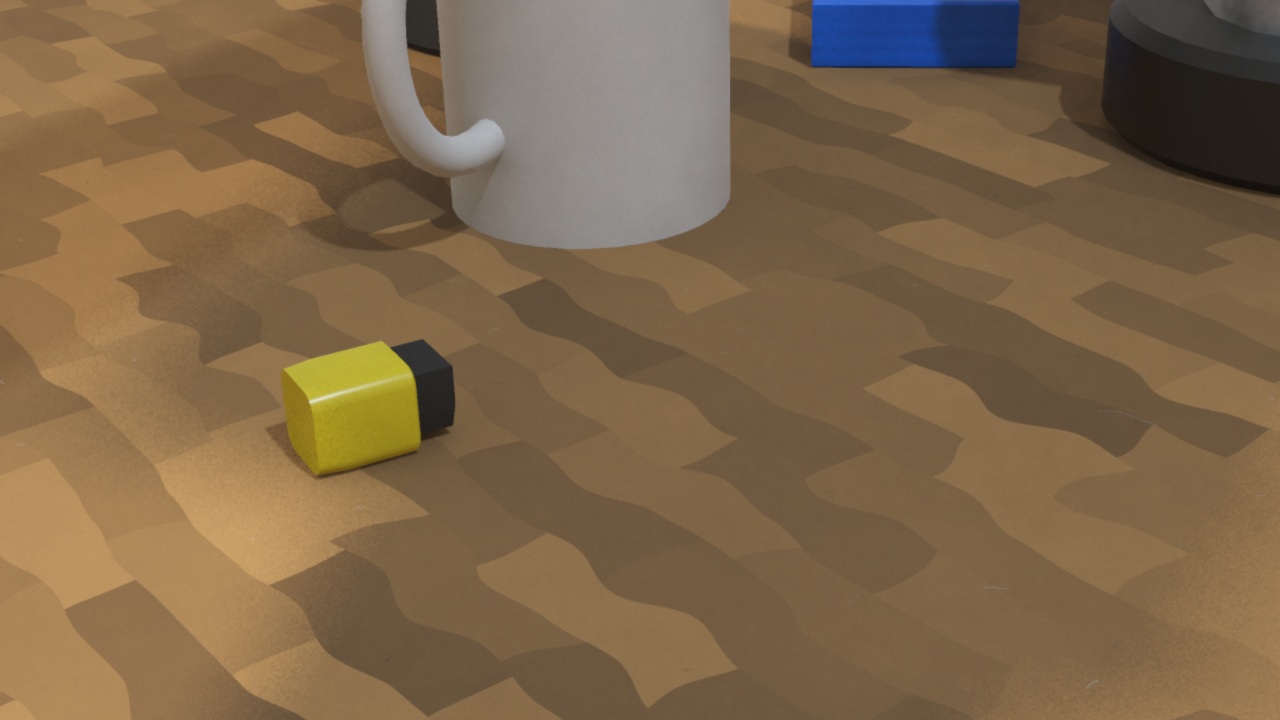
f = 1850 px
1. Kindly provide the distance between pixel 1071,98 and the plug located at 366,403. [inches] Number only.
11.1
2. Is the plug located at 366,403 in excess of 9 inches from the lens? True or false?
true
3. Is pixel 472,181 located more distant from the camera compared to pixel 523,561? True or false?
true
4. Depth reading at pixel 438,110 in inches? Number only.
22.1
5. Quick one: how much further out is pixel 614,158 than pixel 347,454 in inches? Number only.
3.6
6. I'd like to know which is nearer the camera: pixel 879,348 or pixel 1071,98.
pixel 879,348
